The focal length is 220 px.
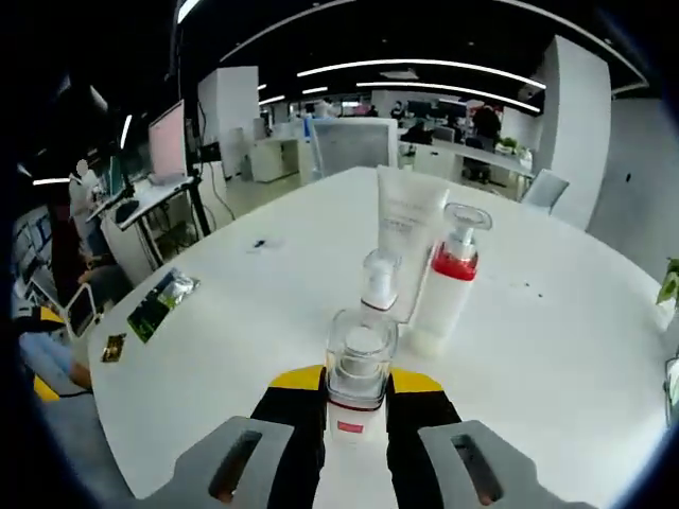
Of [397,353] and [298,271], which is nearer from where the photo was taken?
[397,353]

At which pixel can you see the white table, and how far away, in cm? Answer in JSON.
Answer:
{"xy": [265, 319], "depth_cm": 27.7}

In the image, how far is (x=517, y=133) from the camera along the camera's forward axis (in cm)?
345.4

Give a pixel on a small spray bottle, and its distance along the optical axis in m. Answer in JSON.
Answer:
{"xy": [378, 284], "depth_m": 0.182}

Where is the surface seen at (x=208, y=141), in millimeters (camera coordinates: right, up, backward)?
(-2892, 2493, -3254)

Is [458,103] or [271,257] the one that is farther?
[458,103]

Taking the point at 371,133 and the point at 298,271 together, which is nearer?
the point at 298,271

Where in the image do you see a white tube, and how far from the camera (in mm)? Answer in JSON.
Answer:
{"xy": [407, 239], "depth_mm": 176}

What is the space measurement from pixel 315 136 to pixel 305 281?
923mm

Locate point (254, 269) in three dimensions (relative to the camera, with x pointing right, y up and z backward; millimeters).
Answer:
(-172, -6, -361)

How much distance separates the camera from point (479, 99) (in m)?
3.464

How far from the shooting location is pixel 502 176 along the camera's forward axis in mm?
3083

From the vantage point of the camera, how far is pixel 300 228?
47.7 centimetres

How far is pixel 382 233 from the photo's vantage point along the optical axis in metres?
0.188

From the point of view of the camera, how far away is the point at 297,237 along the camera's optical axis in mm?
445

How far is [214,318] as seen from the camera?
0.891ft

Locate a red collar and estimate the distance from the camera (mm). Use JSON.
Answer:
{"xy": [454, 264], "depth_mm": 161}

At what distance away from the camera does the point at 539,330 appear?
24.0 centimetres

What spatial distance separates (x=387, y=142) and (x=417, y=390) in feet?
3.473

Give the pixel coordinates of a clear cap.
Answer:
(359, 355)

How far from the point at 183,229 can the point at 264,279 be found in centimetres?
248.4

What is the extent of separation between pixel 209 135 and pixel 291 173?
6.733 feet
